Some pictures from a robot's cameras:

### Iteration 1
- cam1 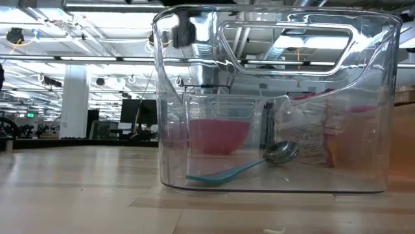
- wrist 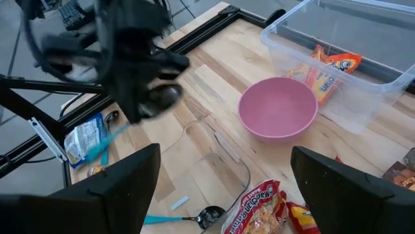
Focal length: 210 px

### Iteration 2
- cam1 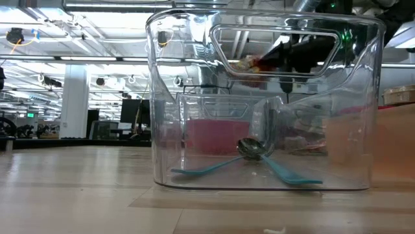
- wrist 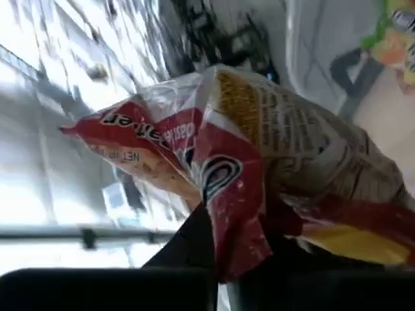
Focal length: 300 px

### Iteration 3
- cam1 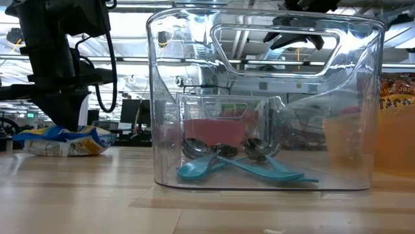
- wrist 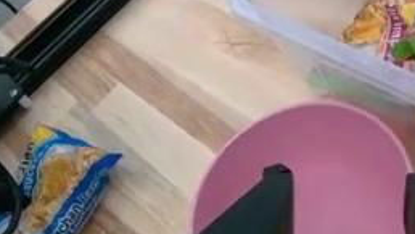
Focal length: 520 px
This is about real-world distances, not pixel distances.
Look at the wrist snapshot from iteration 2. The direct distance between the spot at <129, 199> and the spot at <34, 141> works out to one hundred thirty centimetres.
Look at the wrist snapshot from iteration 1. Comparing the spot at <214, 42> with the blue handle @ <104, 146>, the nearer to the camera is the blue handle @ <104, 146>.
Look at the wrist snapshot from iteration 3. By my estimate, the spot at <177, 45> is fifty-nine centimetres from the camera.
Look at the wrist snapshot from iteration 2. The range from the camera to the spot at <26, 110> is three hundred twenty-six centimetres.
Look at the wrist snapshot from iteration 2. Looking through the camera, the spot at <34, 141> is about three hundred sixteen centimetres away.
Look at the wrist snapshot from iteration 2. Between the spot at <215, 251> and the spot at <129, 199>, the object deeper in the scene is the spot at <129, 199>.
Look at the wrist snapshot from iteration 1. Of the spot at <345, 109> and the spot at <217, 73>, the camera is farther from the spot at <217, 73>.
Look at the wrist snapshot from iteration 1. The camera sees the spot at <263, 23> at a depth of sixty-nine centimetres.
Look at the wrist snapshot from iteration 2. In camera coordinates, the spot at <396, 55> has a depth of twenty-seven centimetres.
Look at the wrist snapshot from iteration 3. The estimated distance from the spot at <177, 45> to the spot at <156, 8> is eight centimetres.
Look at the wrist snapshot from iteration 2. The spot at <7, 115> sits two hundred ninety-nine centimetres from the camera.
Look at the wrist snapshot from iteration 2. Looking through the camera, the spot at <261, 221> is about seven centimetres away.
